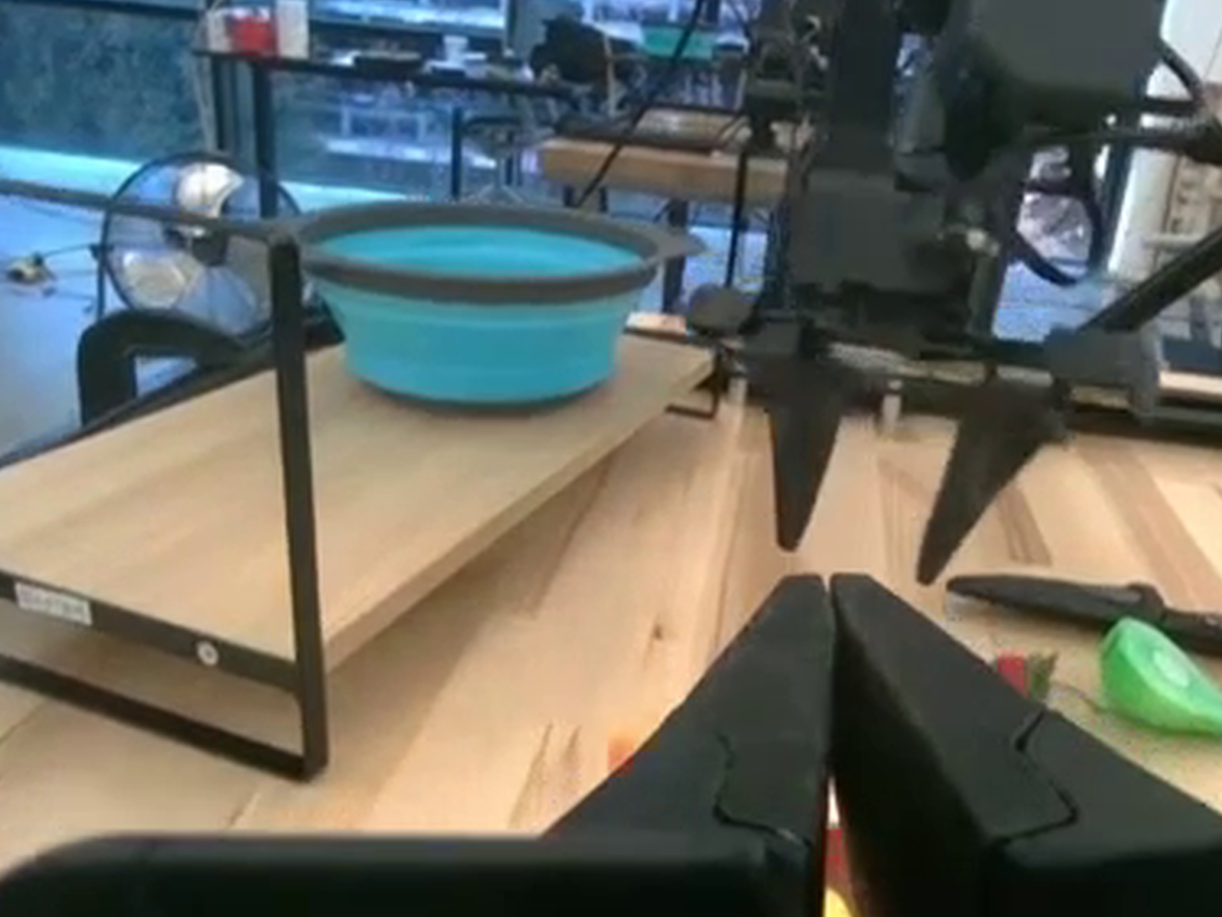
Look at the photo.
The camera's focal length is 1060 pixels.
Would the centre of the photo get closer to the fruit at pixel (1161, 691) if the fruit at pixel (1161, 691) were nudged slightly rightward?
No.
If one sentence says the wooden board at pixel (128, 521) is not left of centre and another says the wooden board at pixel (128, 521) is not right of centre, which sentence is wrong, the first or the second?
The first.
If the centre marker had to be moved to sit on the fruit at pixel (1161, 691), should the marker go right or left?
Right.
